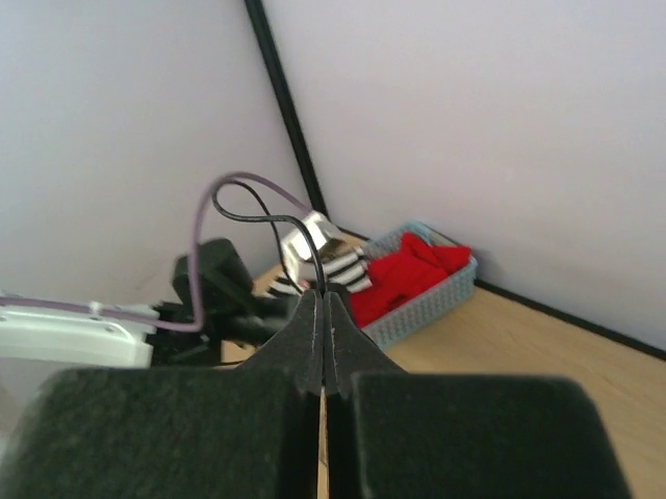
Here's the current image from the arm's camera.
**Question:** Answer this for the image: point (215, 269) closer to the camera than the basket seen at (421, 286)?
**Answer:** Yes.

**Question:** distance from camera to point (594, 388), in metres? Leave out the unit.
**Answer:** 0.594

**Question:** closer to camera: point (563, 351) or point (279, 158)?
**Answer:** point (563, 351)

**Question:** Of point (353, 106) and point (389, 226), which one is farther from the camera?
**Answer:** point (389, 226)

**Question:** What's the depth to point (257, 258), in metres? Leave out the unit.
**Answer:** 1.069

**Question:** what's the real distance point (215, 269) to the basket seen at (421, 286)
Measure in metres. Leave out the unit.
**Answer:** 0.454

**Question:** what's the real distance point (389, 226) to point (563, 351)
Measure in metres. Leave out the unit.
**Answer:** 0.460

